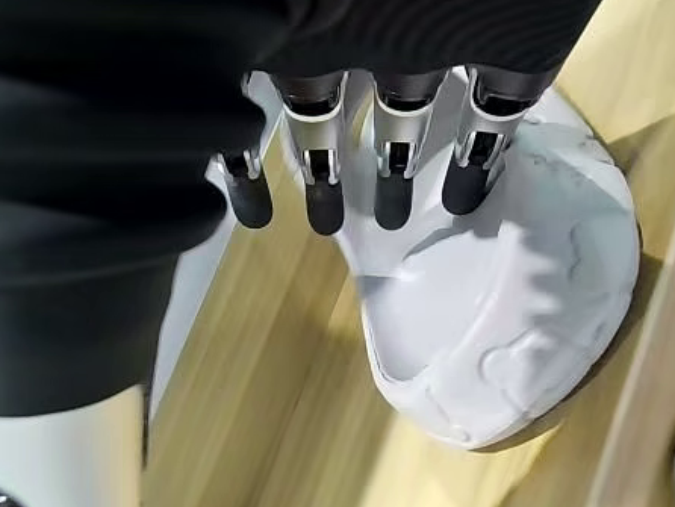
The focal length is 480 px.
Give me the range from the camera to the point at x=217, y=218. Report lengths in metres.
Around 0.066 metres.
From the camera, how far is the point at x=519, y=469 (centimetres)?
Around 15.3 centimetres.
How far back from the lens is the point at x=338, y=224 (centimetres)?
Around 16.9 centimetres.
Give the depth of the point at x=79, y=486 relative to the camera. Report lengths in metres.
Around 0.068 metres.
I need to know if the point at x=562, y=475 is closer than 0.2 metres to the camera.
Yes.
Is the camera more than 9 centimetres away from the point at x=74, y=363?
No.
